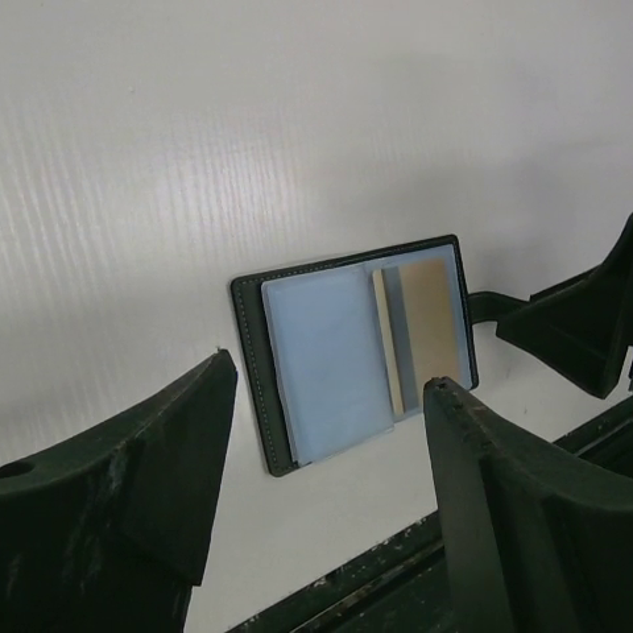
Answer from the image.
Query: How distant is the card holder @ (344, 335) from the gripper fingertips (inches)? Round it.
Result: 5 in.
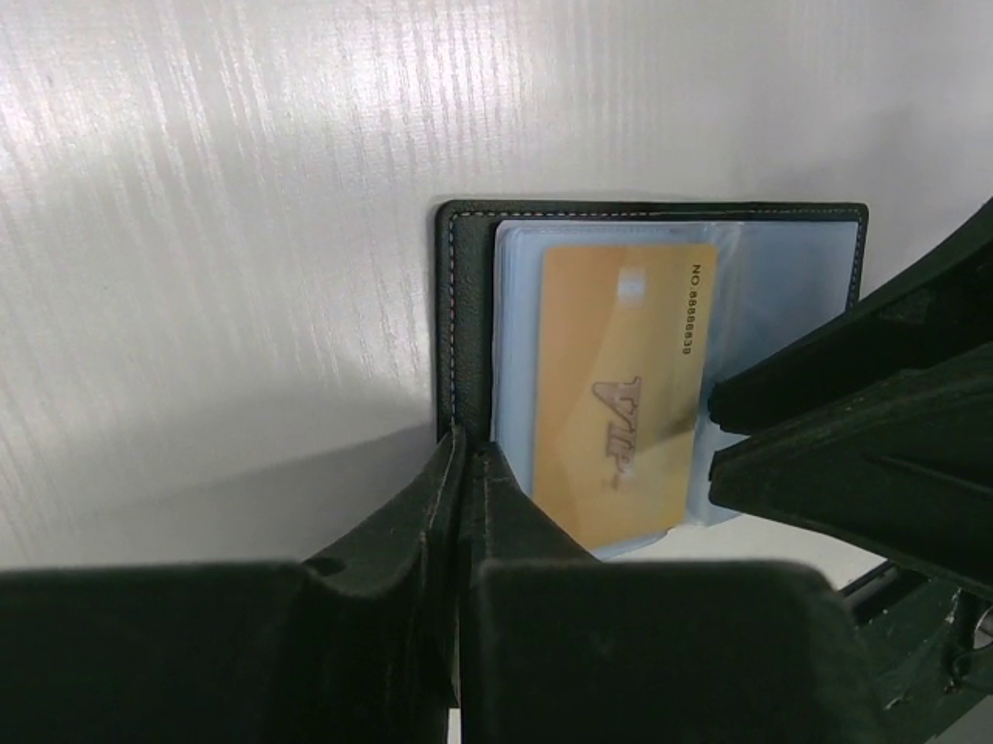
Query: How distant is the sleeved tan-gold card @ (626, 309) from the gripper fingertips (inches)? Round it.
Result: 2 in.
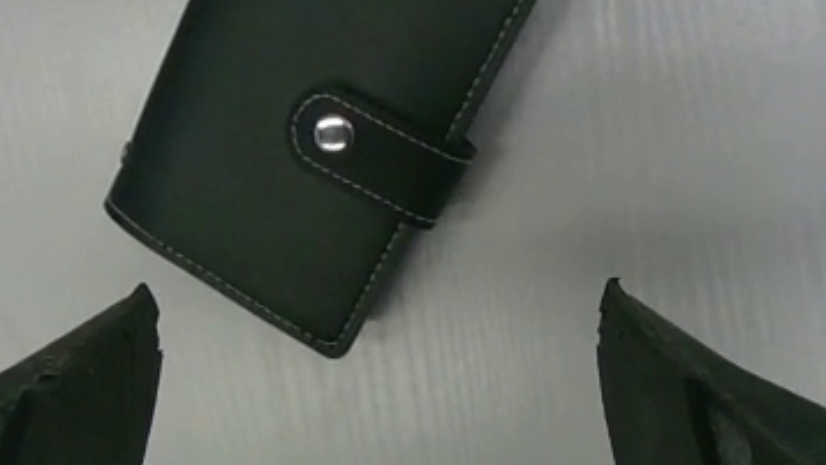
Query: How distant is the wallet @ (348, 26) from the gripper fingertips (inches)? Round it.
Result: 3 in.
